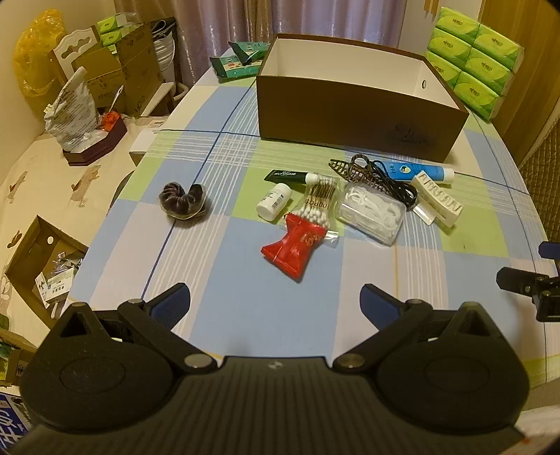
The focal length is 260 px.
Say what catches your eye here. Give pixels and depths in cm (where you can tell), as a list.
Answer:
- red packet (294, 245): 28.4 cm
- foil bag (72, 109): 76.2 cm
- dark scrunchie (182, 203): 30.5 cm
- brown box (354, 112): 35.8 cm
- open carton (42, 259)
- dark tube (285, 176): 35.7 cm

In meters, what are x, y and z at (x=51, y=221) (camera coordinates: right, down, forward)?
(-0.786, -0.006, 0.667)

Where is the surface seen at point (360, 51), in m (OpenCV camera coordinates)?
(0.187, -0.377, 0.464)

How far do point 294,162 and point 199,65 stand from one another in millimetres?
1555

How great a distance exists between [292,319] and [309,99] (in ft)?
0.974

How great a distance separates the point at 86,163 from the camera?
2.653 feet

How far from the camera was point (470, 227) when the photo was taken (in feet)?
1.075

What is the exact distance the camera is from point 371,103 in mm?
336

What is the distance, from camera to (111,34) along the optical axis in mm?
886

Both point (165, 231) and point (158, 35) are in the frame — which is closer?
point (165, 231)

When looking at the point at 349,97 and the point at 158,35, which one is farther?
the point at 158,35

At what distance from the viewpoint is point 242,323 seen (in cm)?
26.1

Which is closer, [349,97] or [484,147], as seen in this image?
[349,97]

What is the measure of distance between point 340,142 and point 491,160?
14.56 inches

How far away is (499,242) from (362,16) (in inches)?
56.70

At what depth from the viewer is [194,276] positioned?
0.954 feet

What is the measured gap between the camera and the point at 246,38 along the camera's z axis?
130.9cm

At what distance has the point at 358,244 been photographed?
12.41 inches
